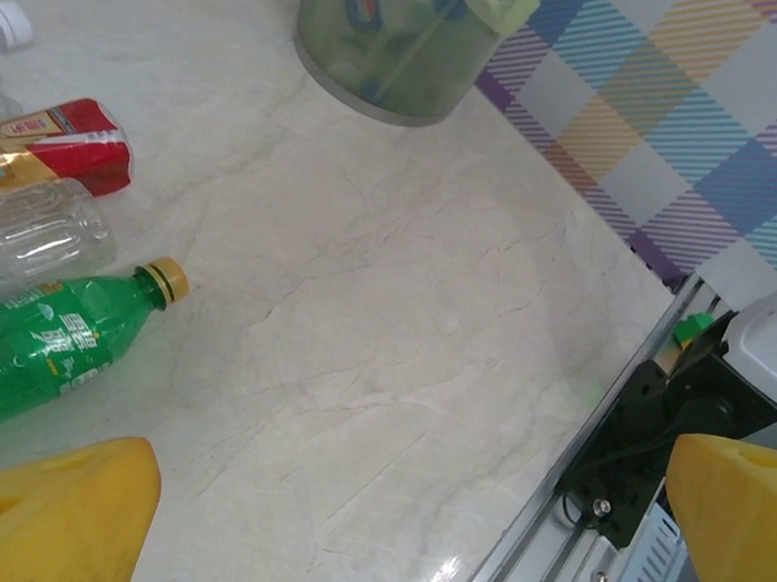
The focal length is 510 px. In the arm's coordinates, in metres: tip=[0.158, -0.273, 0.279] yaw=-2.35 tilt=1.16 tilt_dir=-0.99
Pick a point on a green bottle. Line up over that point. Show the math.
Green bottle: at (66, 337)
Where the gripper would land: below the image
Error right in the image ~ -0.104 m
Error up in the image ~ 0.108 m
Image right, in the arm's axes = (cos(yaw), sin(yaw)) = (cos(-2.35), sin(-2.35)) = (-0.703, -0.711)
Image up, in the arm's axes = (-sin(yaw), cos(yaw)) = (0.711, -0.703)
Move = error right * image right + error up * image up = -0.104 * (-0.703, -0.711) + 0.108 * (0.711, -0.703) = (0.150, -0.002) m
Goal = tip + move = (0.158, -0.273) + (0.150, -0.002) = (0.308, -0.275) m
Distance to move = sqrt(0.150**2 + (-0.002)**2) = 0.150 m
Lined up to begin with (within 0.02 m)? 0.150 >= 0.02, so no
